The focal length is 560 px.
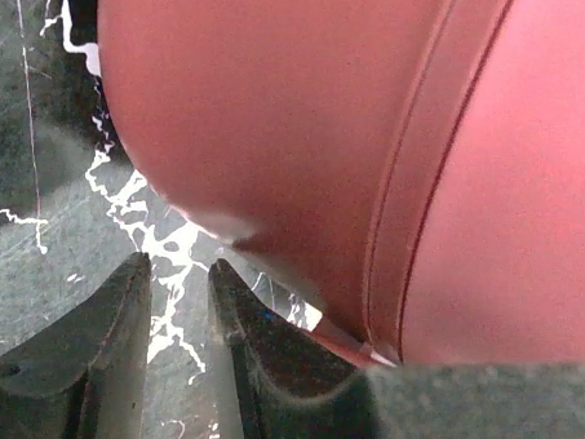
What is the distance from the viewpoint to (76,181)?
0.510 ft

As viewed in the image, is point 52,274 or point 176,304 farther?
point 176,304

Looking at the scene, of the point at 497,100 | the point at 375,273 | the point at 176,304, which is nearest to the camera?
the point at 497,100

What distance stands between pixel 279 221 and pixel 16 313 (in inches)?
3.85

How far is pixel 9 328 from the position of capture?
0.16m

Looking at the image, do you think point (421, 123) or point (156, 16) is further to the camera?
point (156, 16)

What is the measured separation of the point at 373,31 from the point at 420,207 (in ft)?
0.09

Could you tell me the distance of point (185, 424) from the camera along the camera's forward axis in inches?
10.93

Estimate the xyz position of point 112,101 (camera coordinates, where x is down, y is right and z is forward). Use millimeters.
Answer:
(-30, -45, 134)

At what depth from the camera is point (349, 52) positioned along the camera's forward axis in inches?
3.51

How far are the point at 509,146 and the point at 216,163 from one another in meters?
0.06

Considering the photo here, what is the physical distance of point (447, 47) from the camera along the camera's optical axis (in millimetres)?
82

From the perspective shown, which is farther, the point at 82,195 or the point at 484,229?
the point at 82,195

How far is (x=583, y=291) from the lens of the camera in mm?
90

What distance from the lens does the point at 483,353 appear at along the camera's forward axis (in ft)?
0.33

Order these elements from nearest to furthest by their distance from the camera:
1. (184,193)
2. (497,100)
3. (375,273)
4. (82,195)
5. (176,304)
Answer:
(497,100) → (375,273) → (184,193) → (82,195) → (176,304)

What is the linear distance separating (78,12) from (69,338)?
0.289 feet

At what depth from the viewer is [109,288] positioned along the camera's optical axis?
0.368 feet

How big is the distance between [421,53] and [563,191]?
0.090 ft

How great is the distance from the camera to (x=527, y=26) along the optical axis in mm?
79

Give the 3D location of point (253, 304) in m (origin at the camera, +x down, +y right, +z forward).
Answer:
(0.016, -0.008, 0.109)

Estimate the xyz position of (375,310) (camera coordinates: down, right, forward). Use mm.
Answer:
(17, 14, 107)
